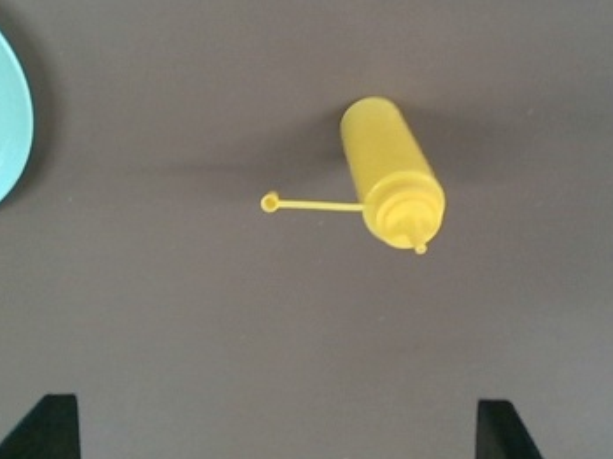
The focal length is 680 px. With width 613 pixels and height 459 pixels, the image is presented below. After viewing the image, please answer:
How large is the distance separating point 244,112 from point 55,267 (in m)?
0.205

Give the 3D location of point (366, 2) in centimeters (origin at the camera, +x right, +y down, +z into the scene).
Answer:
(4.2, -15.9, 46.2)

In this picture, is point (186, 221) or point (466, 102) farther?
point (186, 221)

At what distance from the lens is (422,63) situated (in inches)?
19.09

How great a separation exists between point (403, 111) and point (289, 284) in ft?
0.580

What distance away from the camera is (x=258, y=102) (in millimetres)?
496

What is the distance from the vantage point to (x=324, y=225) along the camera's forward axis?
0.550 m

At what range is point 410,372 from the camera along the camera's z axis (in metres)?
0.630

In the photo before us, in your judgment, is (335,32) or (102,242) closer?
(335,32)

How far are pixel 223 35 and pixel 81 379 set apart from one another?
1.104 ft

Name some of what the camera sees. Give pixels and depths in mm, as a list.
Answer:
- yellow bottle [393, 170]: 383 mm

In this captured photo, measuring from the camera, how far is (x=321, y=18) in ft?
1.528

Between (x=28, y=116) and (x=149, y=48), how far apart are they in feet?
0.315

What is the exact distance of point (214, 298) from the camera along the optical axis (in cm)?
58.1

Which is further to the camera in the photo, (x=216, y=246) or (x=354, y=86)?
(x=216, y=246)

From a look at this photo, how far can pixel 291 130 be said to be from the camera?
1.665 ft

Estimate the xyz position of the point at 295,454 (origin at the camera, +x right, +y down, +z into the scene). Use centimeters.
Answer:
(-1.0, 21.5, 67.5)

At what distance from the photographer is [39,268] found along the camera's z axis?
56.0 cm
